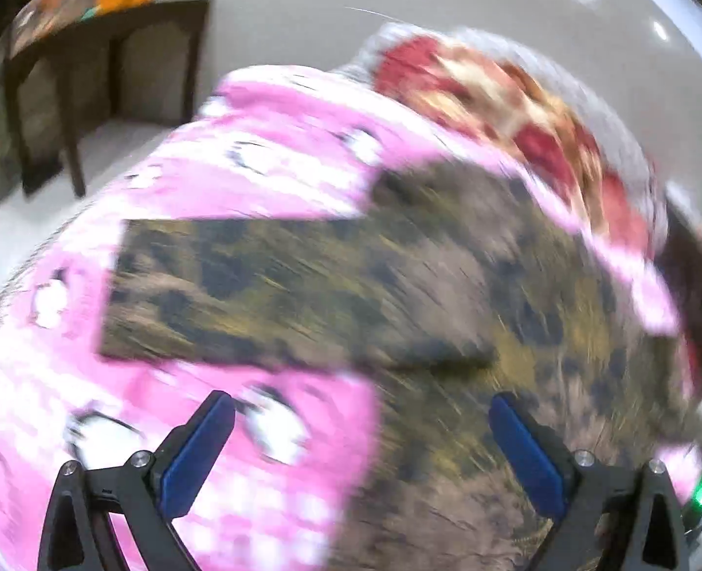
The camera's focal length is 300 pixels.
Which has the larger distance to the camera, point (x=468, y=129) or point (x=354, y=427)? Format: JSON

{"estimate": "point (x=468, y=129)"}

Tell me how far into the scene point (x=307, y=288) sits, measured from the camera. [inches] Round it. Format: JSON

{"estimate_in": 8}

From where this photo was taken, how far away is point (x=139, y=164)? [inches] Round it. Format: JSON

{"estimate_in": 9}

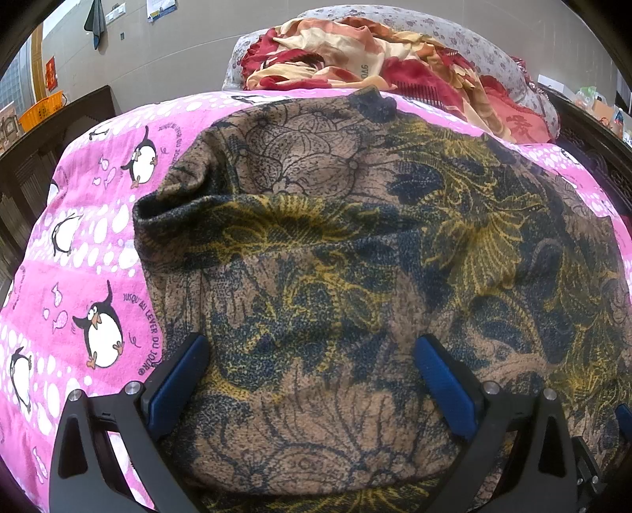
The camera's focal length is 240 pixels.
Which has the larger distance to the camera, point (x=386, y=392) or point (x=173, y=120)? Format: JSON

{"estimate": "point (x=173, y=120)"}

Tell me how far into the scene point (x=194, y=148) sits, measured from the camera. [inches] Round it. Format: JSON

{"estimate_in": 5}

From where this photo was taken, how far away is point (x=416, y=143)? [inches] Round it. Format: JSON

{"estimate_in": 5}

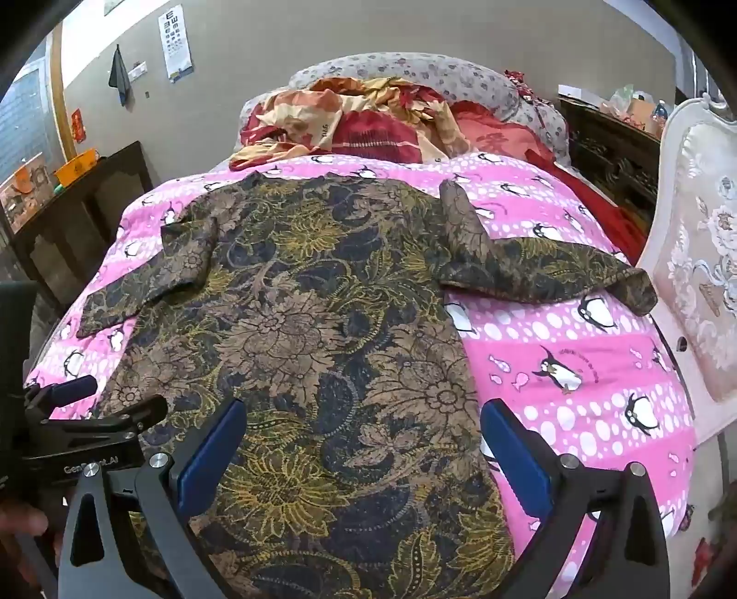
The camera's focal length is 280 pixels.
Which has the larger distance to the camera, point (x=186, y=278) or point (x=186, y=230)? Format: JSON

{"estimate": "point (x=186, y=230)"}

Tell me how far into the scene point (x=508, y=495) sits, measured from the camera. [inches] Round it. Format: JSON

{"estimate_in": 6}

From where this photo was taken, how far away is point (x=169, y=185)? [inches] Round it. Format: JSON

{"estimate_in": 20}

